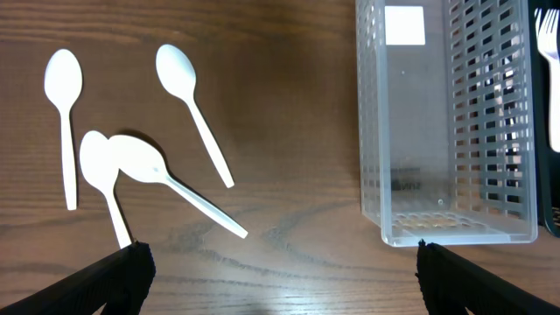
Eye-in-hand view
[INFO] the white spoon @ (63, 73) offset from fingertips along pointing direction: 23.2 centimeters
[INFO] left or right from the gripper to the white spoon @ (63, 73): Left
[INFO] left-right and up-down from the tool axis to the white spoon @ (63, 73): Left 22.9 centimeters, up 2.1 centimeters
